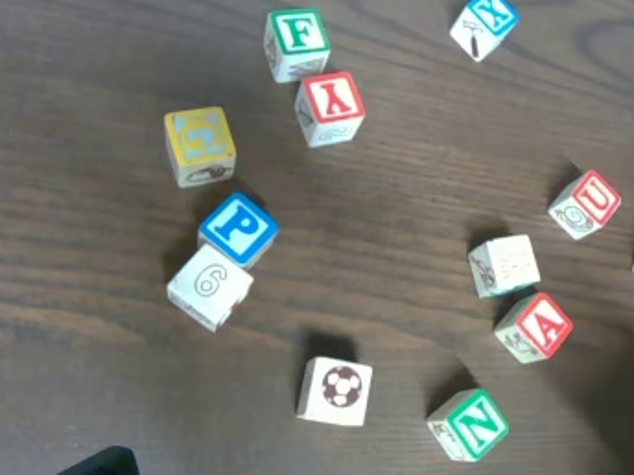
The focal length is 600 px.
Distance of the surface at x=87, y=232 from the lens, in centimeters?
33.6 centimeters
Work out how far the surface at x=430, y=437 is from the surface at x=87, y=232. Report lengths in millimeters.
216 millimeters
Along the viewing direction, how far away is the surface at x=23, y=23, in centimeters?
36.7 centimeters
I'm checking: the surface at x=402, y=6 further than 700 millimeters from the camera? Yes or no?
No
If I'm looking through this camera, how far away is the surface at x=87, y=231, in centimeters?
33.7 centimeters
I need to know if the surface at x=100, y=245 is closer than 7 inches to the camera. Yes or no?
No
